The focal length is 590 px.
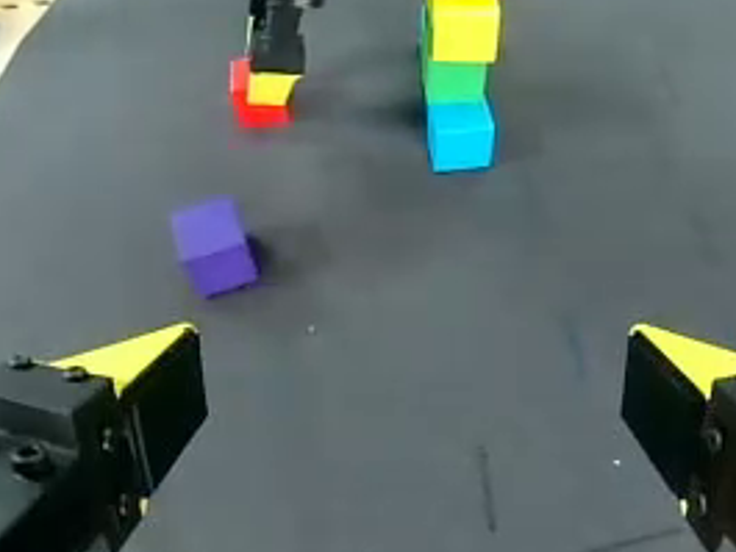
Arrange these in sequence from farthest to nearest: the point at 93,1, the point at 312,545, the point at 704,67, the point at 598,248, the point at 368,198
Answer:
the point at 93,1
the point at 704,67
the point at 368,198
the point at 598,248
the point at 312,545

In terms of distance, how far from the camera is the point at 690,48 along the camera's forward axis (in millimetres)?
349

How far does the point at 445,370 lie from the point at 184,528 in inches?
4.98

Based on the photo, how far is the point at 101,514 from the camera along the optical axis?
75 millimetres

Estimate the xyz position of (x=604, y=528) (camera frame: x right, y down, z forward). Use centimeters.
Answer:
(8.5, 10.2, 19.9)

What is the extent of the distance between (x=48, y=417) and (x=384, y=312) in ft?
0.65

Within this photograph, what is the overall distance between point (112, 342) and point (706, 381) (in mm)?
249

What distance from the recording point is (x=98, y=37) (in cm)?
40.0

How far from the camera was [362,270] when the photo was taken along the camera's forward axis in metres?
0.27

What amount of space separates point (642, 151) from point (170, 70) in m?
0.31

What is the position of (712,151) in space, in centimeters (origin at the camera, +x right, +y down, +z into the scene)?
(20.1, -6.5, 29.6)

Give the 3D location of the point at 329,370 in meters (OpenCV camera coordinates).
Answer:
(-0.017, 0.040, 0.247)

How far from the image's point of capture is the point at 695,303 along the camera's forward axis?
246 millimetres

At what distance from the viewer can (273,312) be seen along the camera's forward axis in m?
0.26

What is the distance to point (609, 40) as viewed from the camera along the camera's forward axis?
35.8 centimetres

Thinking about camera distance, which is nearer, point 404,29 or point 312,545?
point 312,545

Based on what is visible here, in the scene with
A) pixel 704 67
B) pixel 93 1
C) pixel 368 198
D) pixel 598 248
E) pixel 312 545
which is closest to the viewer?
pixel 312 545

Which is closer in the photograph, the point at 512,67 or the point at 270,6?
the point at 270,6

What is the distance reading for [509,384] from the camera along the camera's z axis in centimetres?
23.7

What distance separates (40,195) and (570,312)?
0.30 metres

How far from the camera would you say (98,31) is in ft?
1.33

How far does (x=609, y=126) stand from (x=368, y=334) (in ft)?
0.61

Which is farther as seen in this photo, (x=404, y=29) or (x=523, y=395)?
(x=404, y=29)
